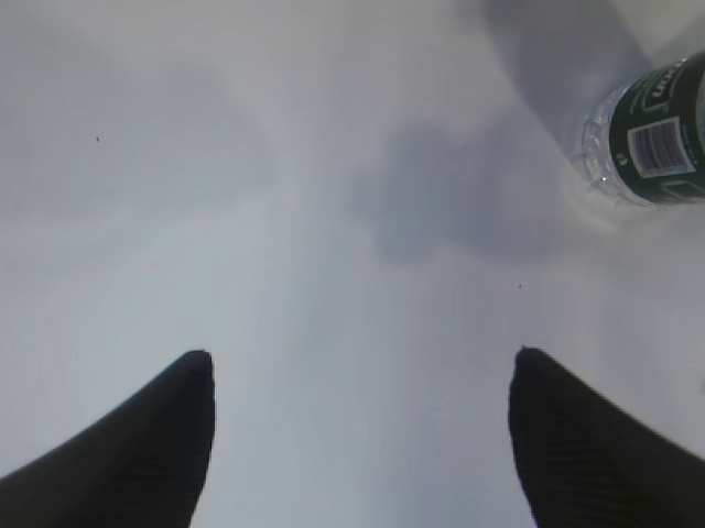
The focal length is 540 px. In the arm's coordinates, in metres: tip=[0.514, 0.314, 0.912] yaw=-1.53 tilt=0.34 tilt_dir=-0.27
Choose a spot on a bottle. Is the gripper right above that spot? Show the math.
Bottle: at (644, 132)
Spot straight below the gripper: (327, 301)
Error right in the image ≈ 0.120 m
Error up in the image ≈ 0.073 m
Image right, in the arm's axes = (cos(yaw), sin(yaw)) = (cos(-1.53), sin(-1.53)) = (0.041, -0.999)
Image up, in the arm's axes = (-sin(yaw), cos(yaw)) = (0.999, 0.041)
Move = error right × image right + error up × image up = 0.120 × (0.041, -0.999) + 0.073 × (0.999, 0.041) = (0.078, -0.117) m
Goal = tip + move = (0.514, 0.314) + (0.078, -0.117) = (0.592, 0.197) m
Distance to move = √(0.078² + (-0.117)²) = 0.141 m
Lined up (within 0.02 m)? 0.141 ≥ 0.02, so no
